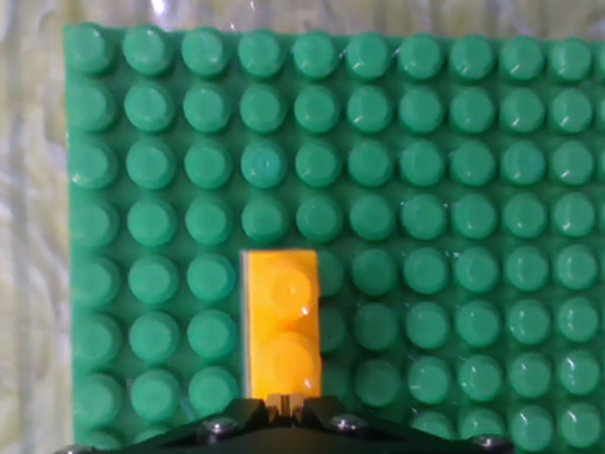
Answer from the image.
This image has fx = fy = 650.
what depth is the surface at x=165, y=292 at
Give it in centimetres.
36.0
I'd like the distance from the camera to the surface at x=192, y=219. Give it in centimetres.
36.4
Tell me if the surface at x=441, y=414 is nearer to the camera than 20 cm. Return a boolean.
False
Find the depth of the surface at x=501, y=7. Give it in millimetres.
461
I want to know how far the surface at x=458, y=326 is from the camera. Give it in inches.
15.3
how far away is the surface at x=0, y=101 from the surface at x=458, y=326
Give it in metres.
0.312
